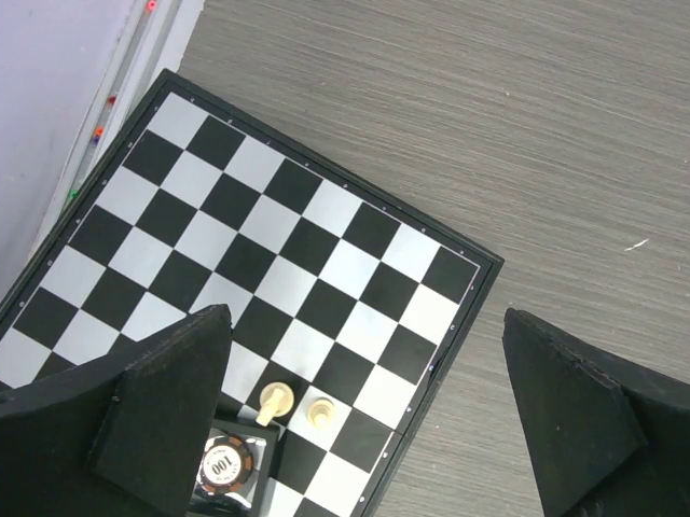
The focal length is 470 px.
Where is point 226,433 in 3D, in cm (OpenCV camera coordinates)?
(-8.2, 12.3, 33.1)

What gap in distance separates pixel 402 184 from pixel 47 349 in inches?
11.84

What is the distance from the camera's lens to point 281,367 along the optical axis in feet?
1.156

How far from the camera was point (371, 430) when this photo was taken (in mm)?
346

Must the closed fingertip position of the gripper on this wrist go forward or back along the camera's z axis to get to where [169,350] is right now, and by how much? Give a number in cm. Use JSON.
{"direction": "back", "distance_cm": 4.2}

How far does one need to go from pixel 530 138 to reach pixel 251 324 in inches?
11.32

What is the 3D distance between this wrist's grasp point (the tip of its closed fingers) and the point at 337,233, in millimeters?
223

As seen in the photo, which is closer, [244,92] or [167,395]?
[167,395]

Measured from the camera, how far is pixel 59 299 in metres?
0.360

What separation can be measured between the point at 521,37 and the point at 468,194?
0.162m

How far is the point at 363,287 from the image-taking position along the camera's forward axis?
0.362 m

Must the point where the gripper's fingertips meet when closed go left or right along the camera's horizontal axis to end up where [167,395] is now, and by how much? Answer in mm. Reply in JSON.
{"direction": "left", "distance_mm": 46}

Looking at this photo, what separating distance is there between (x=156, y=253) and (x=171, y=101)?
0.124 meters

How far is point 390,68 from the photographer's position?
41.3cm

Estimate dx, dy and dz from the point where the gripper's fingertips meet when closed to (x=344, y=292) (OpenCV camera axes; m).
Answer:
(-0.006, 0.007, 0.212)

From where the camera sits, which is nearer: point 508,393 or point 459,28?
point 508,393

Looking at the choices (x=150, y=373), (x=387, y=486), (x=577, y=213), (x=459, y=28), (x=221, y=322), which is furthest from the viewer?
(x=459, y=28)

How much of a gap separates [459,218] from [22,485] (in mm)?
363

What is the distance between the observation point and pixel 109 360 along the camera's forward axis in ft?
0.336

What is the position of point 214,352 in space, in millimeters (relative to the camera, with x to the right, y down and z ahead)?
(-37, 27, 136)

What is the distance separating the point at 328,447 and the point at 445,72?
331 mm

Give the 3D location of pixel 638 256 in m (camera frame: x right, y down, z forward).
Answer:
(0.257, -0.001, 0.390)

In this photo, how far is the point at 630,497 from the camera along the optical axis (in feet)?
0.243

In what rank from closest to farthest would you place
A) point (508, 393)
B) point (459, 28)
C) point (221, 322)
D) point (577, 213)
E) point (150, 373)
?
point (150, 373), point (221, 322), point (508, 393), point (577, 213), point (459, 28)

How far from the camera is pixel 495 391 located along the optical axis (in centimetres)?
37.1

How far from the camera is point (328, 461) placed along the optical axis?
34.2 centimetres
